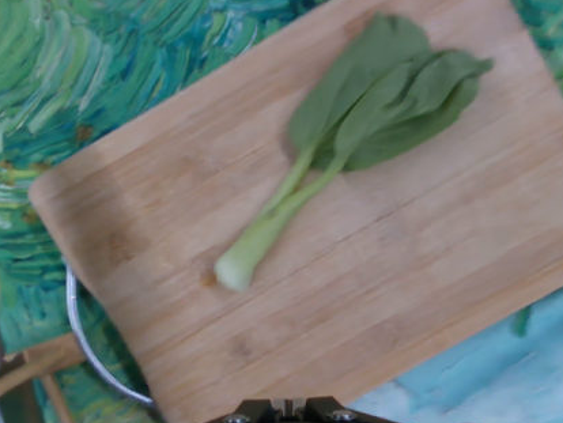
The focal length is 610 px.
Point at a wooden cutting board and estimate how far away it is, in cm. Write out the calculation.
Location: (439, 238)
Opposite edges: (119, 328), (552, 83)
Size in pixels = sqrt((552 - 119)^2 + (328 - 83)^2) = 498 px
Physical size ≈ 32.4 cm
Depth = focal length * physical size / size in pixels = 610 * 32.4 / 498 = 39.7 cm
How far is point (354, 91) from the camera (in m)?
0.382
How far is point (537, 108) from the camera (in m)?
0.393
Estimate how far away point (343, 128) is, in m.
0.380
